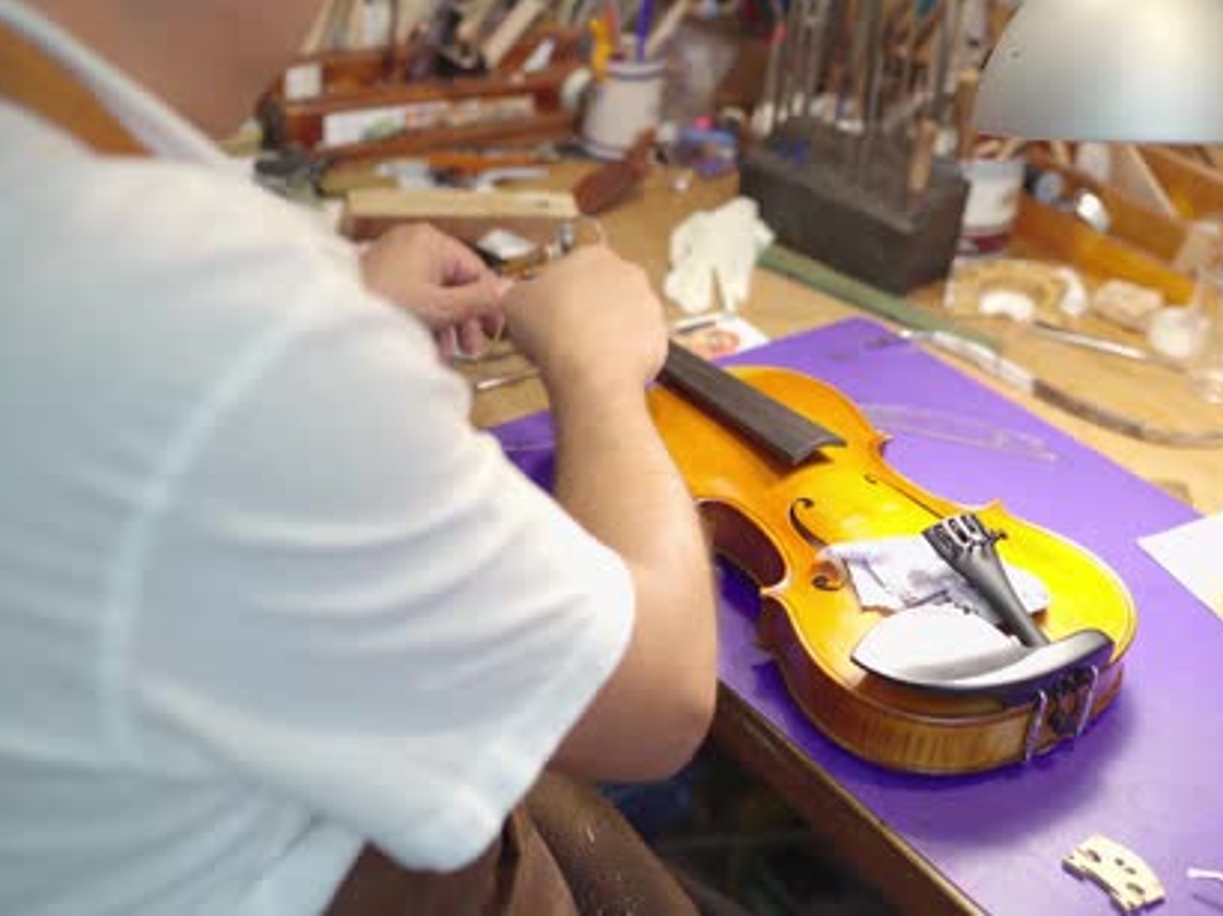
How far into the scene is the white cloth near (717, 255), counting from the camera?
139.0 cm.
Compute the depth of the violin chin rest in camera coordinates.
96.4 cm.
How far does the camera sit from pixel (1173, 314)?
133.4 cm.
